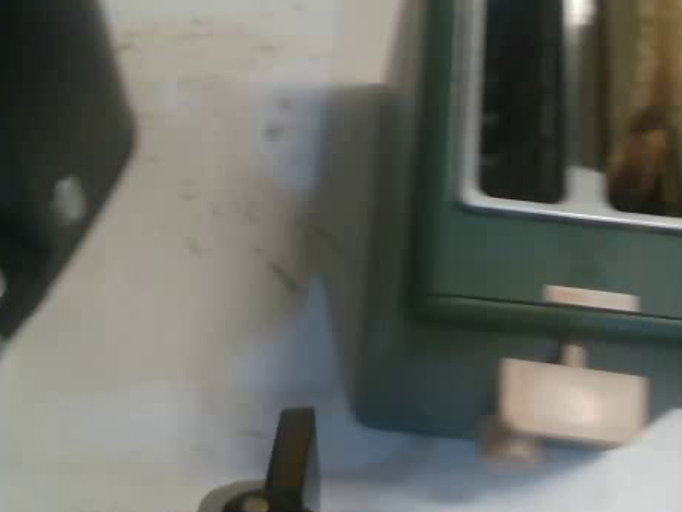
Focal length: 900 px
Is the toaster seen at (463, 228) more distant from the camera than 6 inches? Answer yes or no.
yes
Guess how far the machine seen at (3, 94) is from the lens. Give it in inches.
approximately 13.9 inches
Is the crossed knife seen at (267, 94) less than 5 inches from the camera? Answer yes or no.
I don't see the crossed knife anywhere in the frame.
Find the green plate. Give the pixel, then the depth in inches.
This photo doesn't show any green plate.
